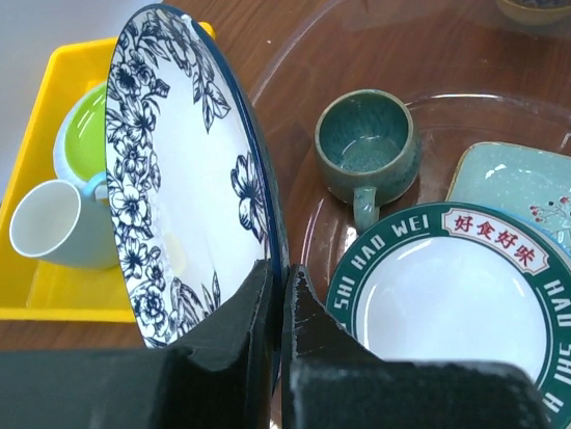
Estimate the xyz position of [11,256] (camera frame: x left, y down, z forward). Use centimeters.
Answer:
(32.5, 4.9, 49.4)

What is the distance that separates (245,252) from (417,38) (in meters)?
0.429

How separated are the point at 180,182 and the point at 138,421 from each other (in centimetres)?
22.0

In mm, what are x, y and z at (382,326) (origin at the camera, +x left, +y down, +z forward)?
(-82, 94, 338)

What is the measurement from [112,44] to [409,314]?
509 mm

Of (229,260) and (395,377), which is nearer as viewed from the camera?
(395,377)

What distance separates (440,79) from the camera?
1.527 ft

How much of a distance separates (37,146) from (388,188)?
0.451 m

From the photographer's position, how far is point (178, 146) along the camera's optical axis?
239 millimetres

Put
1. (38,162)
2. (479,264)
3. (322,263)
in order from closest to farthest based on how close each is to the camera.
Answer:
(479,264) < (322,263) < (38,162)

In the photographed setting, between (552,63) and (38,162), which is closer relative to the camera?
(552,63)

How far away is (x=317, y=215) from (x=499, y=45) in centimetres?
29.9

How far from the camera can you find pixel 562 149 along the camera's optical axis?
400mm

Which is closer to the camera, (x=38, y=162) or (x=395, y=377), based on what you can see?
(x=395, y=377)

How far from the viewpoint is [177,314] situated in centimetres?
24.9

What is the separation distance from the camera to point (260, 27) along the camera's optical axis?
0.572 meters

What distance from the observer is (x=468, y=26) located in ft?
1.574

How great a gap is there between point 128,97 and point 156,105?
20 mm

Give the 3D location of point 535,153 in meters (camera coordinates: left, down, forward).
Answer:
(-0.243, -0.060, 0.379)

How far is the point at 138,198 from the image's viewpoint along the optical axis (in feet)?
0.863

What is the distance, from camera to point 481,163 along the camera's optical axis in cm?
39.5

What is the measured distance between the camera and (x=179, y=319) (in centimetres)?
24.8

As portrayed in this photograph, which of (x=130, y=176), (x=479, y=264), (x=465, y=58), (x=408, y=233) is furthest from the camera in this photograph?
(x=465, y=58)
